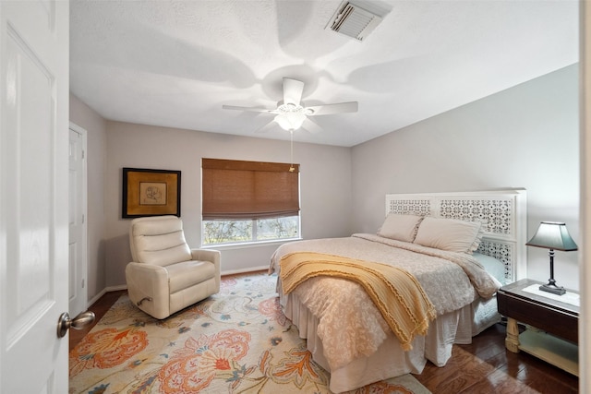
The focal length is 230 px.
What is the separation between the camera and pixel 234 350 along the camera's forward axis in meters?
1.98

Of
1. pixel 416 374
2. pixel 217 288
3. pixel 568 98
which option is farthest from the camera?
pixel 217 288

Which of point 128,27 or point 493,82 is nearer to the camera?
point 128,27

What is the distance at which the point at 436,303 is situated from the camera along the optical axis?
180 cm

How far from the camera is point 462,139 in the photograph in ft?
9.48

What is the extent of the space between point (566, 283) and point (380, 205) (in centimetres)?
236

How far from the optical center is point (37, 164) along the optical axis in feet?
1.89

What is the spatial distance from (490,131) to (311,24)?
2388 mm

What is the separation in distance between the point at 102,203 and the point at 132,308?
146cm

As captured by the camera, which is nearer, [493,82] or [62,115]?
[62,115]

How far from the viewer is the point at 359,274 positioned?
168cm

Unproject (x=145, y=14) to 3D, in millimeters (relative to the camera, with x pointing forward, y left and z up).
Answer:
(1432, 924, 1126)

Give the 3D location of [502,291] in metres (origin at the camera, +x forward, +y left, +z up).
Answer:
(1.96, -1.75, -0.79)

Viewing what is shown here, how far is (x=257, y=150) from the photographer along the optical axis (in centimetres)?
409

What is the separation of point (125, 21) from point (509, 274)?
392cm

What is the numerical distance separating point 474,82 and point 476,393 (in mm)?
2597

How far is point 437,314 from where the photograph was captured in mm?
1777

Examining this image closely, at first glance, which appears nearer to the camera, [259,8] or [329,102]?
[259,8]

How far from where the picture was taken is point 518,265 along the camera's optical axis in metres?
2.32

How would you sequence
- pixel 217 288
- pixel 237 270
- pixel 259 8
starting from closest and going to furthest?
pixel 259 8 → pixel 217 288 → pixel 237 270

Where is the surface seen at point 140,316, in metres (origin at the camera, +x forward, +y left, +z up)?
(2.51, 1.67, -1.30)

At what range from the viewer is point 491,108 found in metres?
2.59

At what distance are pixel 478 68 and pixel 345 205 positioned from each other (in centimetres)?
315
